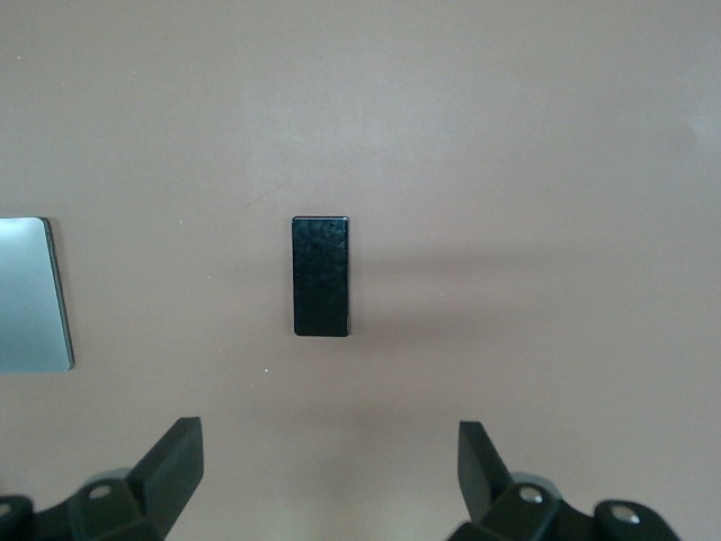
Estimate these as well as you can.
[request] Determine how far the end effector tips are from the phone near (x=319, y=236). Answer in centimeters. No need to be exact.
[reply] approx. 41 cm
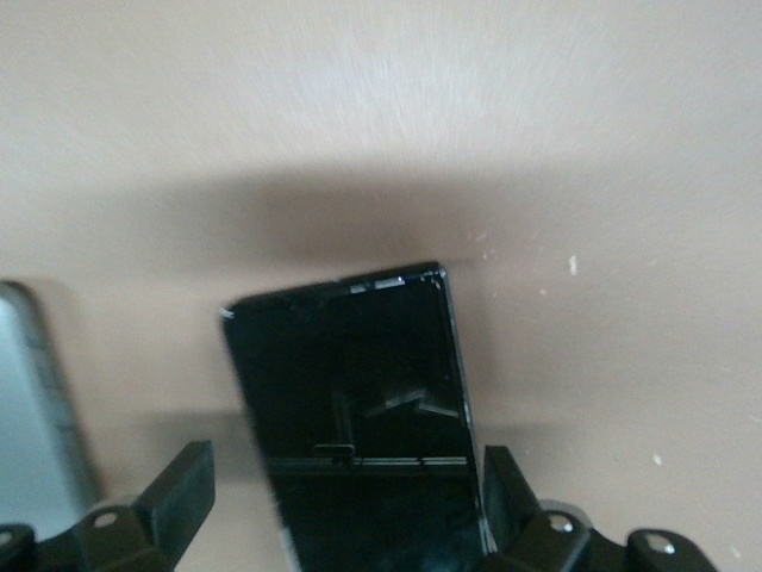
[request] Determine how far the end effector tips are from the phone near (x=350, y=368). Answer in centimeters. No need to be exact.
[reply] approx. 4 cm
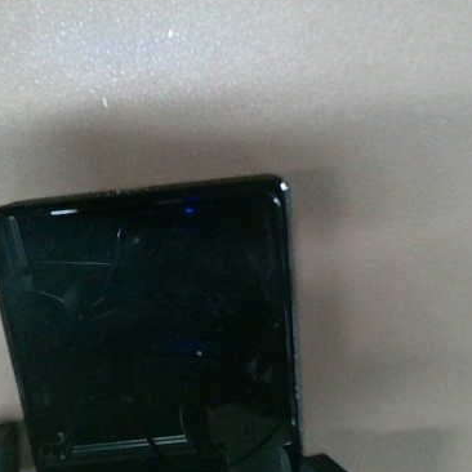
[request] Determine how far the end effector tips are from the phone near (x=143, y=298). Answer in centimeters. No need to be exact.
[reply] approx. 7 cm
